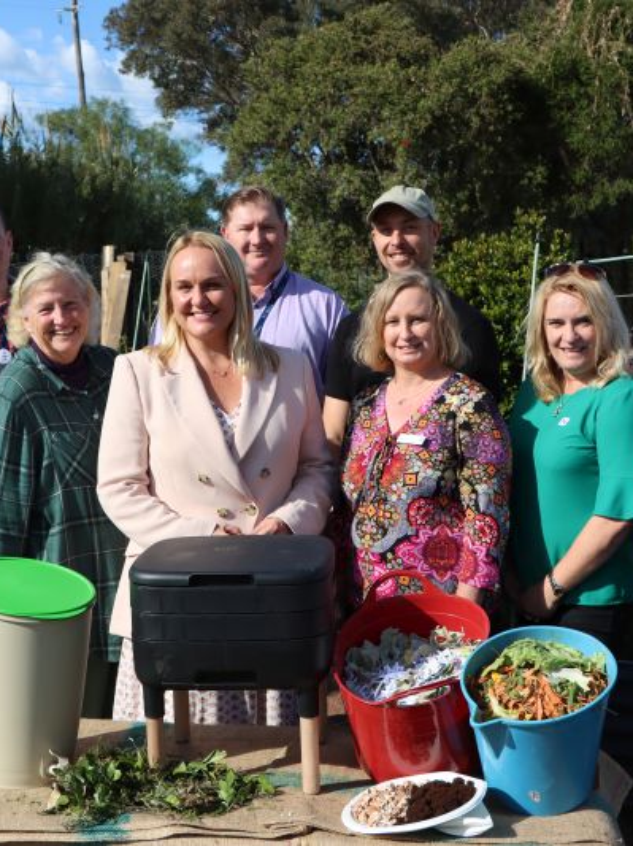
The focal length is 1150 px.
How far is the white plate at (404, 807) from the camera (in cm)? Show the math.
Edge pixels: (340, 817), (487, 791)
True size: about 28.3 cm
Apparent size = sqrt((487 - 340)^2 + (817 - 791)^2) = 149 px
Depth = focal length * true size / apparent size = 1150 * 28.3 / 149 = 218.4 cm
